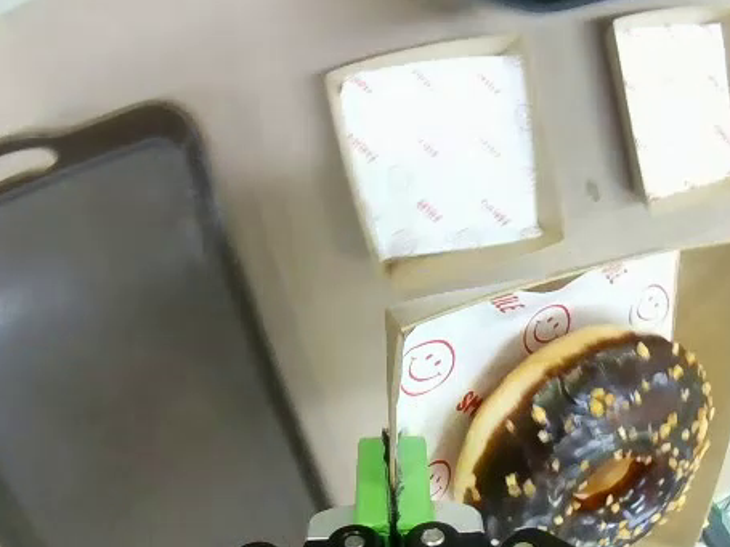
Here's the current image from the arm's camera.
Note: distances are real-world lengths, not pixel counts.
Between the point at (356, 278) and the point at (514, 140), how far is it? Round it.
0.14 meters or so.
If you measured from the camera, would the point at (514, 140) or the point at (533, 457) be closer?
The point at (533, 457), it seems.
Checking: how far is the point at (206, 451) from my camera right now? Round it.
About 0.40 meters.
